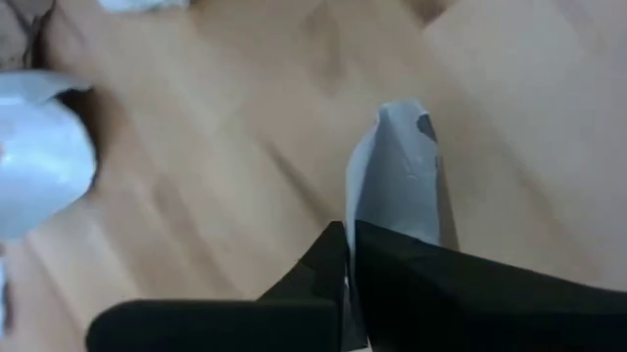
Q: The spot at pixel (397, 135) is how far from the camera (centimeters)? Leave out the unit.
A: 10.0
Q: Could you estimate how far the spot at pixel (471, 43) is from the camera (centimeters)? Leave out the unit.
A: 10.3
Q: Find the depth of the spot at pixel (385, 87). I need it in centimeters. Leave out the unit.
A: 11.3
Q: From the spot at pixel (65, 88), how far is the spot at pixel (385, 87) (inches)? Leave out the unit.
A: 5.6
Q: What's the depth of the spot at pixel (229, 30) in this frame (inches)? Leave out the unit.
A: 5.1
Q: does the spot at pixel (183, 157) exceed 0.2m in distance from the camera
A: no
